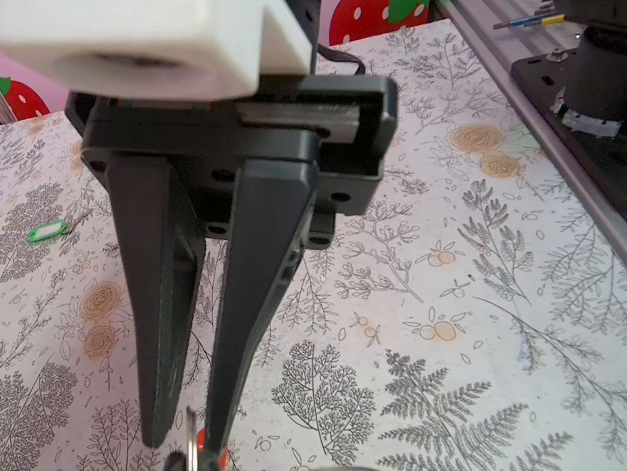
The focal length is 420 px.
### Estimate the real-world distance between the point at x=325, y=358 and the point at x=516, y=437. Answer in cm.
10.2 cm

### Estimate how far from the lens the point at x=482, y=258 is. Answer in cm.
33.6 cm

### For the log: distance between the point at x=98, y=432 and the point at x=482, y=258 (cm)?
29.0 cm

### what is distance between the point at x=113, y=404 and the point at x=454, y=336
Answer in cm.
23.0 cm

